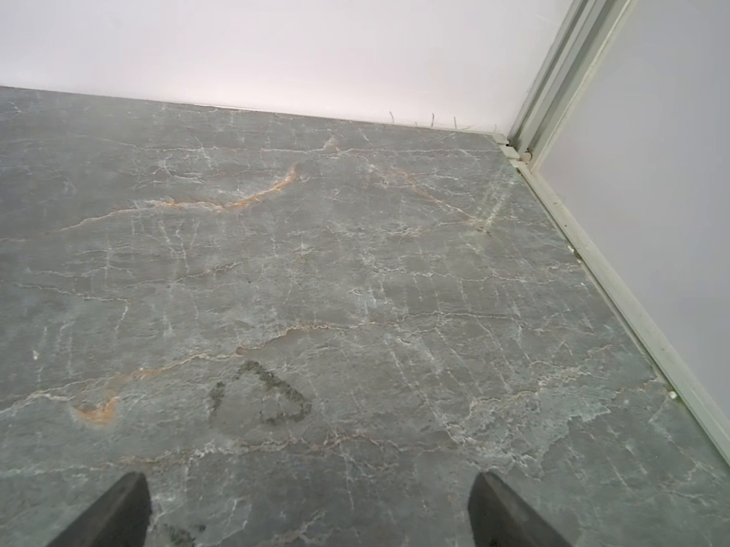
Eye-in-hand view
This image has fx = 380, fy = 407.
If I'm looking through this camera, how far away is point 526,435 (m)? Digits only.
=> 0.205
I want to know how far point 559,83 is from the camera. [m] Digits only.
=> 0.406
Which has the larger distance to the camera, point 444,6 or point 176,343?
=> point 444,6
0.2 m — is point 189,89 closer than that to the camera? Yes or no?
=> no
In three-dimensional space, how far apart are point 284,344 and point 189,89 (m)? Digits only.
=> 0.291
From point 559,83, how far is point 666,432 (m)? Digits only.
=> 0.310
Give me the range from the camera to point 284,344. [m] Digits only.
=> 0.205
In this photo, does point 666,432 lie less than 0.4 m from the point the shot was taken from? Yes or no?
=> yes
